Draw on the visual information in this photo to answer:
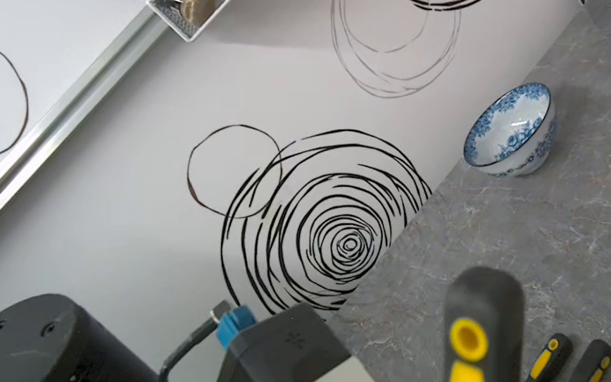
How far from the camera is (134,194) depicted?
2.169 feet

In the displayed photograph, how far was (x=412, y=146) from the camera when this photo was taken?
0.703 meters

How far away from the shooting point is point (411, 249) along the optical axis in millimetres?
605

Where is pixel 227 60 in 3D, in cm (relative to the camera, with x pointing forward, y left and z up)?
(64.5, 8.9, 15.4)

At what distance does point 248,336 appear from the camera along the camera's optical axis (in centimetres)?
14.5

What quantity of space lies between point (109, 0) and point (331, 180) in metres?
0.325

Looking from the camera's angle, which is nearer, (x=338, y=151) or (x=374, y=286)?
(x=374, y=286)

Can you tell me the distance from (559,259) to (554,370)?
104mm

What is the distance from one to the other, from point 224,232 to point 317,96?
214 millimetres

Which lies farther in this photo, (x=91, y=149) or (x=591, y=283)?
(x=91, y=149)

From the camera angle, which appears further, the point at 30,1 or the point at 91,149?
the point at 91,149

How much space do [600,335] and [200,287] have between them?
526mm

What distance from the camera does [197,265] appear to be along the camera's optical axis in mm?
694

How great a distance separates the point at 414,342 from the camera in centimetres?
48.6

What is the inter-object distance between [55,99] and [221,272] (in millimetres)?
268

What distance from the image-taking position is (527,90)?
0.507 m

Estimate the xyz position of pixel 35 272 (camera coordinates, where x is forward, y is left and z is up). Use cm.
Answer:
(66.4, 30.4, -9.1)

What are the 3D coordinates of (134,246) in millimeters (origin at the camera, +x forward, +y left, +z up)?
(675, 203, -66)

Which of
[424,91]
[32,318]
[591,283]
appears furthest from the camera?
[424,91]

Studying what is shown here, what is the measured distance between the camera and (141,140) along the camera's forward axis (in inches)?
25.58

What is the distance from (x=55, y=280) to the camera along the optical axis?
2.195 ft

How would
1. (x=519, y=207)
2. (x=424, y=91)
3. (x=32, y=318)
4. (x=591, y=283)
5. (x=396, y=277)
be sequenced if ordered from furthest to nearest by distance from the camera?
1. (x=424, y=91)
2. (x=396, y=277)
3. (x=519, y=207)
4. (x=591, y=283)
5. (x=32, y=318)

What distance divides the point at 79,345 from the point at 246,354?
0.081m
